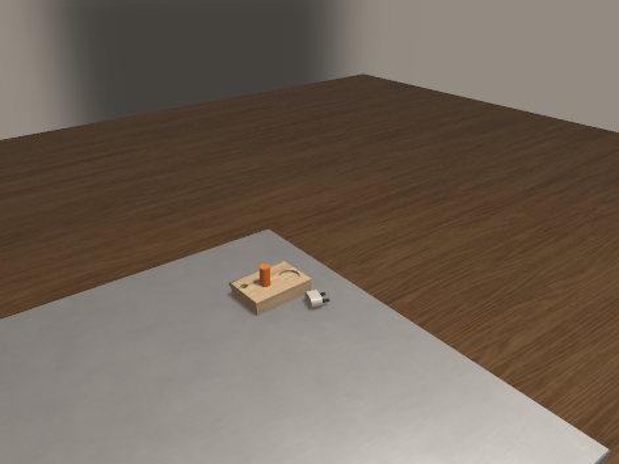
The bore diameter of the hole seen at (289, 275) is 42 mm.
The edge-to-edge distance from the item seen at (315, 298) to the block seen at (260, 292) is 16 mm.
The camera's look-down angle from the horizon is 28°.
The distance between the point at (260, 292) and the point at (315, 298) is 106 mm.
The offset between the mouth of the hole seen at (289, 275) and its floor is 6 mm.
